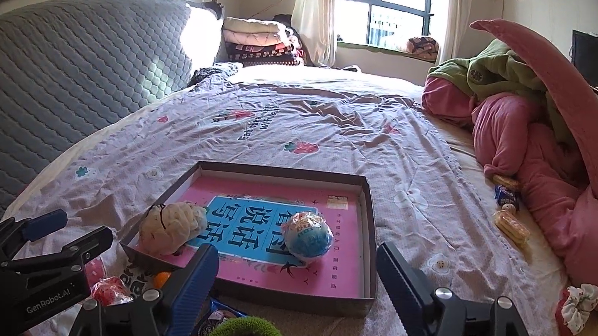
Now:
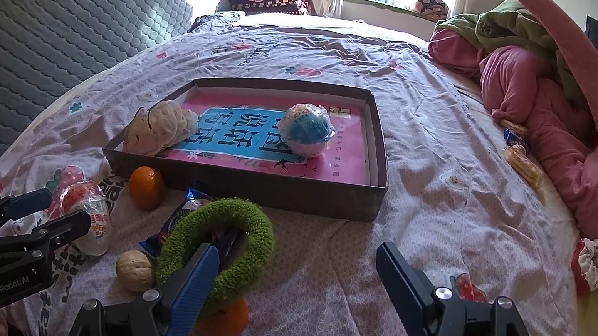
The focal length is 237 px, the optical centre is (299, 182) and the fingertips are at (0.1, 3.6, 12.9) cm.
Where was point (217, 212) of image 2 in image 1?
[240, 328]
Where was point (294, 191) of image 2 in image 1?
[299, 302]
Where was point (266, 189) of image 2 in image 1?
[276, 299]
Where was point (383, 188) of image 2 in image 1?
[373, 298]
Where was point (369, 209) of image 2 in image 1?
[362, 311]
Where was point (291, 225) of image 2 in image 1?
[297, 325]
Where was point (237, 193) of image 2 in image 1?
[250, 296]
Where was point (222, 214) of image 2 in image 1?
[244, 330]
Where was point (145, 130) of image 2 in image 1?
[159, 230]
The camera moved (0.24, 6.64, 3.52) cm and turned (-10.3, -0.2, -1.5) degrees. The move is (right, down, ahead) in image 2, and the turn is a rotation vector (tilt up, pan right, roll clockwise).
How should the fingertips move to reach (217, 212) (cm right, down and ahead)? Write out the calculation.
In image 1: (240, 328)
Lens distortion: too large to triangulate
Depth by eye ≈ 14.3 cm
Right of the camera ≈ -5.1 cm
Down from the camera ≈ 1.9 cm
From the fingertips = (right, down, depth) - fingertips = (-5.1, 1.9, 14.3) - (0.1, 3.6, 12.9) = (-5.2, -1.7, 1.4) cm
Between the fingers? no
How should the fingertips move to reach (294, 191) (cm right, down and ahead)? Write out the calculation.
In image 1: (299, 302)
Lens distortion: too large to triangulate
Depth by eye ≈ 18.1 cm
Right of the camera = (x - centre x) * depth / focal length = (294 - 299) * 18.1 / 237 = -0.4 cm
Down from the camera = (y - centre y) * depth / focal length = (191 - 182) * 18.1 / 237 = 0.7 cm
From the fingertips = (right, down, depth) - fingertips = (-0.4, 0.7, 18.1) - (0.1, 3.6, 12.9) = (-0.5, -2.9, 5.2) cm
Between the fingers? no
